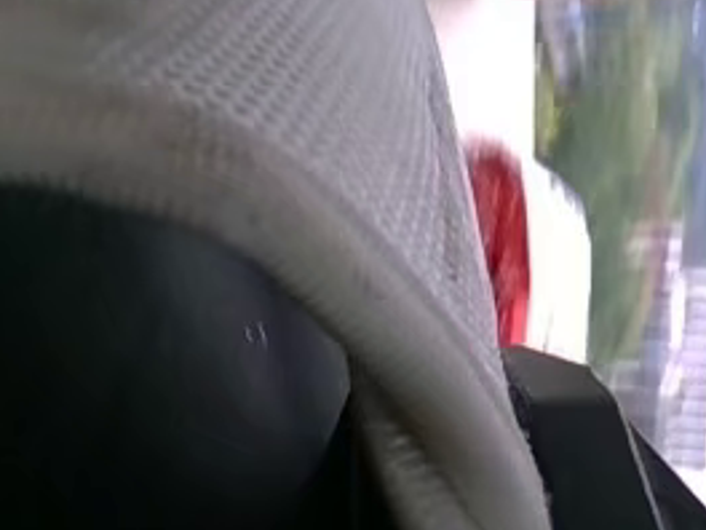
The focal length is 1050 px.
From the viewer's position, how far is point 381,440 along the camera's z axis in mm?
60

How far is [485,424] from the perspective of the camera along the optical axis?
5.8 centimetres

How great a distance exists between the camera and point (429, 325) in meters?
0.056

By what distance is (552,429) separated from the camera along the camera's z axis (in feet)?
0.222

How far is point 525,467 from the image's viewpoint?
0.059 meters

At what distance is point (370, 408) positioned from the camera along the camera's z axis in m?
0.060

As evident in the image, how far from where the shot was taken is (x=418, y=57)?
8.6 centimetres
